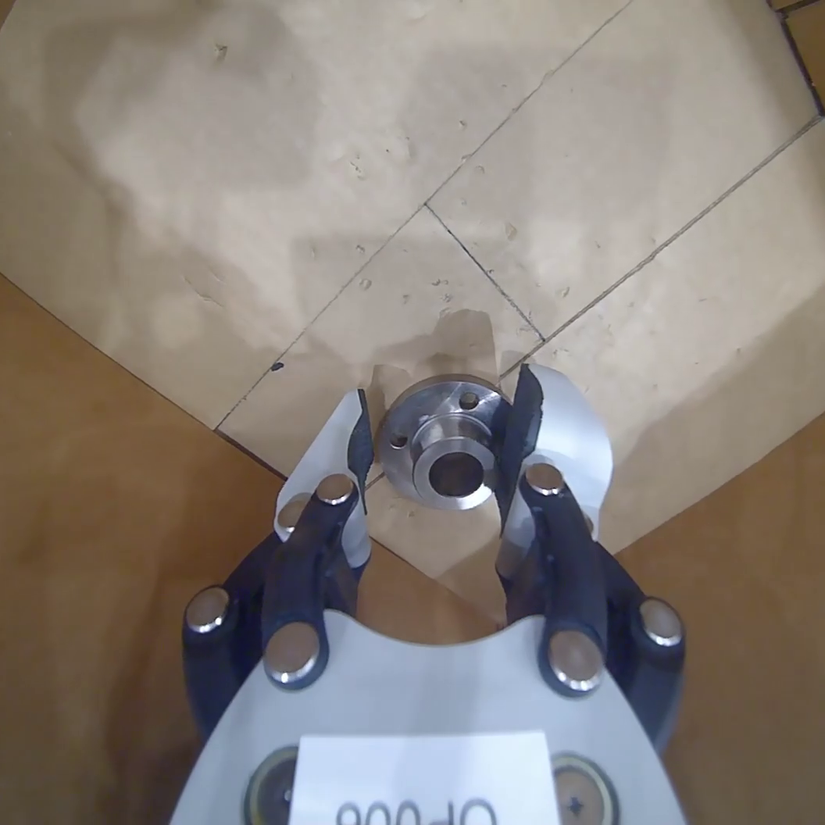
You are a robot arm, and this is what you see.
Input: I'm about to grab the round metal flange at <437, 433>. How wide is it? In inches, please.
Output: 1.5
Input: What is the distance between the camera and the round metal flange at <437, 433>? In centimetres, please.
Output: 12.2
